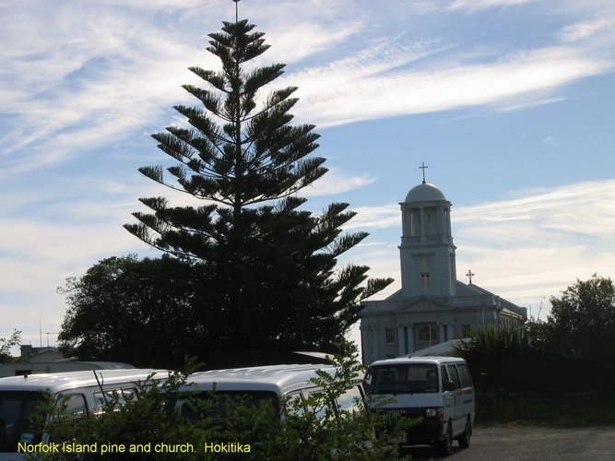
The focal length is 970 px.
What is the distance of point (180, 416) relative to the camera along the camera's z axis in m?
5.61

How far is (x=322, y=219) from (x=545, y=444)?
19.3m

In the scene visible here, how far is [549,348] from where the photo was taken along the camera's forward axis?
28094 mm

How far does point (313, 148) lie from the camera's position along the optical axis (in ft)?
117

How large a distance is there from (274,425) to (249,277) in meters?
29.9

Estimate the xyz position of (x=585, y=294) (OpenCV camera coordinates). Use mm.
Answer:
(8223, 1892, 28781)

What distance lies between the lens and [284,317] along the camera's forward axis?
117ft

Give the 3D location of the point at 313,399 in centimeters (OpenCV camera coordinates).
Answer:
(4, 95, 550)

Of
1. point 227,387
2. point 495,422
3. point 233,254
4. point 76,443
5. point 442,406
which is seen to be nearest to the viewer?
point 76,443

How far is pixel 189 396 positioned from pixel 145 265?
107 ft

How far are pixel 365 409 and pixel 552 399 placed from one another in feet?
72.8

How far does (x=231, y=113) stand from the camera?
3647 cm

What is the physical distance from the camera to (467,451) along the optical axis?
634 inches

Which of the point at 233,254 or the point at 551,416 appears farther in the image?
the point at 233,254

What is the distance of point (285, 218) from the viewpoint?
34.8 metres

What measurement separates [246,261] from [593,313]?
12687 millimetres

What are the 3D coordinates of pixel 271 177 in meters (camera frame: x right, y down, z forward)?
(-1.31, -1.94, 35.62)

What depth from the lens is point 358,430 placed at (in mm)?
5457

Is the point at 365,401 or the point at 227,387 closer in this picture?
the point at 365,401

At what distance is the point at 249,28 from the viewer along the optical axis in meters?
36.3

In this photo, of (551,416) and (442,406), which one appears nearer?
(442,406)

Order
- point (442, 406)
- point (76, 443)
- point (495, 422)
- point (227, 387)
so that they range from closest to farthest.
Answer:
point (76, 443) → point (227, 387) → point (442, 406) → point (495, 422)

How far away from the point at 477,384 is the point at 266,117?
44.7 ft
